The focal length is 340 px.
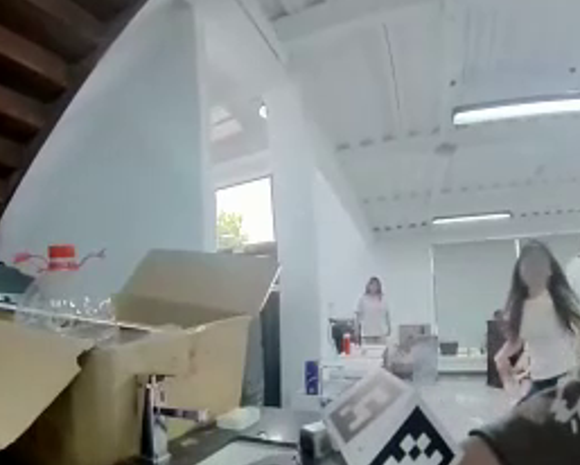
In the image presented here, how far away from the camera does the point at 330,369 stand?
74.23 inches

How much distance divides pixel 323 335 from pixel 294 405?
2.131ft

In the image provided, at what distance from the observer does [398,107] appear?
3208 mm

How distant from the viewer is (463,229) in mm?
6335

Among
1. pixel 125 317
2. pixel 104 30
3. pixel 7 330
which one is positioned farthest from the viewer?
pixel 104 30

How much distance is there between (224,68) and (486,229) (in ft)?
18.37

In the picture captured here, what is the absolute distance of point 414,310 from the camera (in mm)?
6312

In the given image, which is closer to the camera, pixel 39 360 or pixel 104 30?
pixel 39 360

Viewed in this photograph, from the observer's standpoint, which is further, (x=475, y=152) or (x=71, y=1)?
(x=475, y=152)

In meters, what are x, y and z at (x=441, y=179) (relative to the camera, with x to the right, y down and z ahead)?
(2.025, -0.736, 4.785)

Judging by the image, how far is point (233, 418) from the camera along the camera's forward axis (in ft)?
2.55

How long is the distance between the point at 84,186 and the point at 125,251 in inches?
20.55

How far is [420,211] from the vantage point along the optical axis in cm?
558.2

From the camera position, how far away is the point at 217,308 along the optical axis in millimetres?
1045

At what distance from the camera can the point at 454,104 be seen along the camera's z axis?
312.8 centimetres

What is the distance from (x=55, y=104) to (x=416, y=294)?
20.443ft

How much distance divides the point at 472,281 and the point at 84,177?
6.53 meters

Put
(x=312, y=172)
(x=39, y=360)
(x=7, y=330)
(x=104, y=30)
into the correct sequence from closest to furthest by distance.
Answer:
(x=39, y=360) < (x=7, y=330) < (x=104, y=30) < (x=312, y=172)

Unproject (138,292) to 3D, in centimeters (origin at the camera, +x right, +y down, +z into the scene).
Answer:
(-55.3, 21.2, 116.3)

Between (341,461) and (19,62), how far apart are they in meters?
1.95

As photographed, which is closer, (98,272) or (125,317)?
(125,317)

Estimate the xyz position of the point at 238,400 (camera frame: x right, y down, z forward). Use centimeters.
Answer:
(-13.4, 49.6, 92.8)

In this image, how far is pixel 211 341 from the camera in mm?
797
